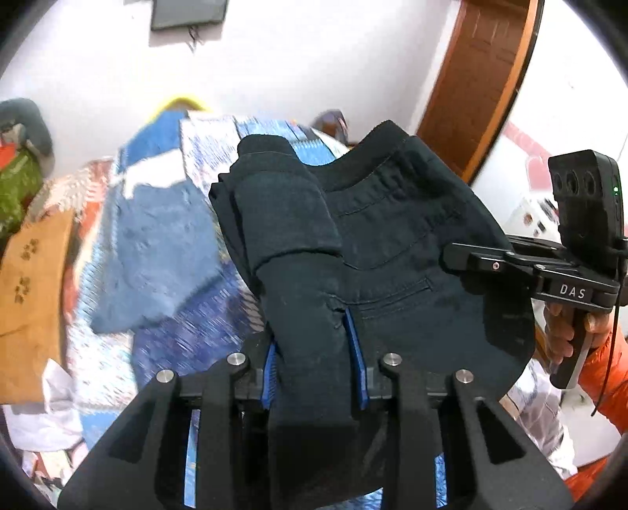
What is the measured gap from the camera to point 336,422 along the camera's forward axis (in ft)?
0.22

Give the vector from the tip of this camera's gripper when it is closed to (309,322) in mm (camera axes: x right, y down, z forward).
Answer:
(-2, -9, -43)

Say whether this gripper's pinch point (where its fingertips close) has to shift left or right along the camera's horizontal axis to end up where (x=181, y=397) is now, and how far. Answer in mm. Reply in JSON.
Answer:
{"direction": "left", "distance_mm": 43}

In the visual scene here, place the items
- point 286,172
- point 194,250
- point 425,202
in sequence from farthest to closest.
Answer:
1. point 194,250
2. point 425,202
3. point 286,172

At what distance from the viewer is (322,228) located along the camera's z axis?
0.11 meters

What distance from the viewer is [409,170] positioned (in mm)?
160

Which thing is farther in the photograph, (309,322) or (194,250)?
(194,250)

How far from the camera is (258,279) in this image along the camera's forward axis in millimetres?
97

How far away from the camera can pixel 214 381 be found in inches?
2.46

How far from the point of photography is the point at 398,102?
1.78 m

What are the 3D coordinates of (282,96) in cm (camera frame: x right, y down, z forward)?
(-21.6, -102.4, 132.3)

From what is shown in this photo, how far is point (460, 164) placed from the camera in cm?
172.9

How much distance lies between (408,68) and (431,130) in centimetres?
64.7

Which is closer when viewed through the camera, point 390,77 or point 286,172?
point 286,172

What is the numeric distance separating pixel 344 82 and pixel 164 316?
1.80 m

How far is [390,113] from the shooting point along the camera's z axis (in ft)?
6.10

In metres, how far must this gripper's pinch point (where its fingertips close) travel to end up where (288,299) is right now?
0.05

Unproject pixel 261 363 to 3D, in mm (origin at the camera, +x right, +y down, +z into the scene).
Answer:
(-18, 37, 74)

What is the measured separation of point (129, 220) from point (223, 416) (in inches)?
18.88

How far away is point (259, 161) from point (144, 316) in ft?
0.96

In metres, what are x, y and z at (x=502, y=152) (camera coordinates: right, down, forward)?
(1.068, -0.577, 0.977)

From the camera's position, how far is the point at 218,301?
269 mm

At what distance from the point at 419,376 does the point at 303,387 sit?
0.04 metres

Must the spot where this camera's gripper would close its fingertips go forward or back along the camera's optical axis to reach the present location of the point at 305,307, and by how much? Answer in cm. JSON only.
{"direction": "back", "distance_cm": 4.1}

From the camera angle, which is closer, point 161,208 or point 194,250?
point 194,250

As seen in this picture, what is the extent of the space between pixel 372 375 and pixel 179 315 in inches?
11.33

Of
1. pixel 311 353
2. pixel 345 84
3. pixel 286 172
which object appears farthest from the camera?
pixel 345 84
